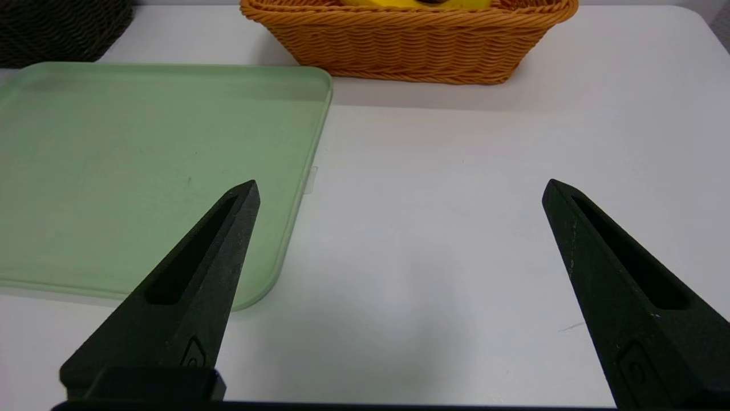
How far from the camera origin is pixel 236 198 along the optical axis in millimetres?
114

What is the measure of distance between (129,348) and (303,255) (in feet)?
0.673

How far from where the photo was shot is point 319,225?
28.7 centimetres

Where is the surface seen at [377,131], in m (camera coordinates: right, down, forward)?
(0.009, -0.075, 0.348)

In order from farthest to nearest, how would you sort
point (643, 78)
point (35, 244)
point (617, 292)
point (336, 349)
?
point (643, 78), point (35, 244), point (336, 349), point (617, 292)

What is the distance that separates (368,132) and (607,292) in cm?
28.0

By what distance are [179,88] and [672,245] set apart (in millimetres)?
471

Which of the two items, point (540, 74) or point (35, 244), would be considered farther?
point (540, 74)

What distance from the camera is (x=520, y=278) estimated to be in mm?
251

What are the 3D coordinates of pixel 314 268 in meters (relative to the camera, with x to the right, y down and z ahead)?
(-0.038, 0.041, 0.265)

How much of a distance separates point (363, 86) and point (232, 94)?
0.451 feet

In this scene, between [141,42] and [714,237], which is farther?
[141,42]

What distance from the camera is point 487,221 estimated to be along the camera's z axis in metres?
0.281

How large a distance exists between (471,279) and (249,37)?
1.323ft

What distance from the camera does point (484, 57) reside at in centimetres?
34.2

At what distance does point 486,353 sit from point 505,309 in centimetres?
3.2

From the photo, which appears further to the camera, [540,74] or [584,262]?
[540,74]

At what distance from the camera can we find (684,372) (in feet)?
0.217

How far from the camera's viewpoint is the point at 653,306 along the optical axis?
7.7cm

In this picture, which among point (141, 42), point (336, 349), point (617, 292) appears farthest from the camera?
point (141, 42)

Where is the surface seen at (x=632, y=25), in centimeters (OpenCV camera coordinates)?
(31.0, -21.6, 43.0)

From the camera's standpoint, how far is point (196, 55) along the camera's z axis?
448mm

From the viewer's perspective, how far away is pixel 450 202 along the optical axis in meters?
0.294
